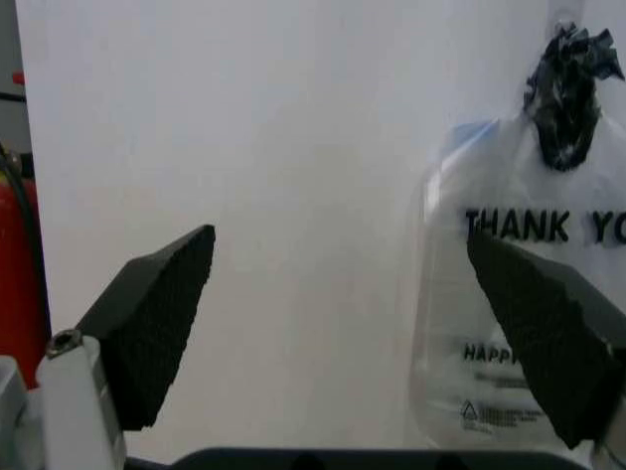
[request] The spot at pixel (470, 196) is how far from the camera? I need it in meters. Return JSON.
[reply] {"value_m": 0.428}
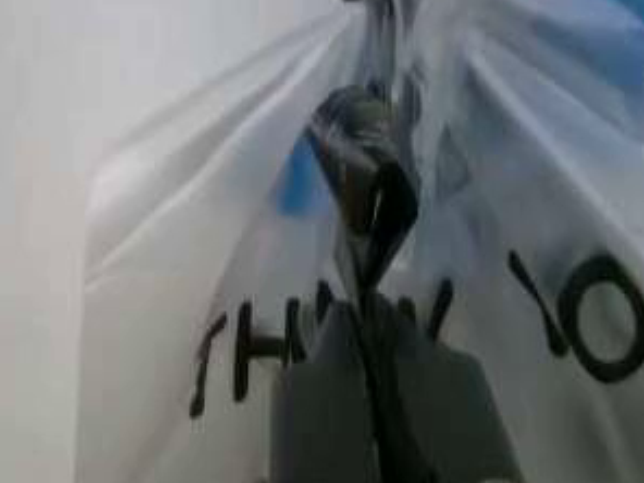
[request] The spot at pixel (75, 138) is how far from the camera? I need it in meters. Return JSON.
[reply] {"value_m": 0.407}
